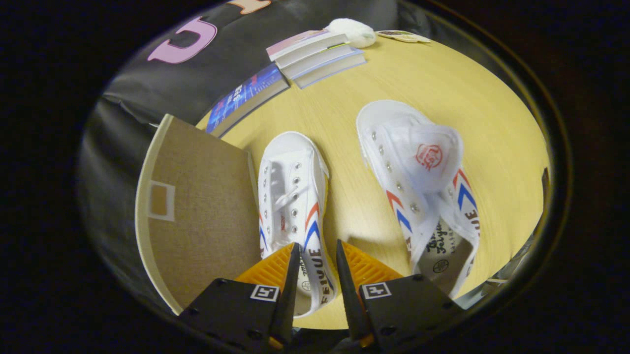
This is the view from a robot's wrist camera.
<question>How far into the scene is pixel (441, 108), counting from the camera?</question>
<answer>159 millimeters</answer>
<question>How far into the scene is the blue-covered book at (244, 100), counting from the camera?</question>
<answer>297 millimeters</answer>
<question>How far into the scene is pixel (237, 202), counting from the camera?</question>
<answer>211 millimeters</answer>
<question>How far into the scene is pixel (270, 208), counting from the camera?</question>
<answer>167 millimeters</answer>
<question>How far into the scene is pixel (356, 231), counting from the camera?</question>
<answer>168 millimeters</answer>
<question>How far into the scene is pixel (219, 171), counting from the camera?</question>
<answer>196 millimeters</answer>
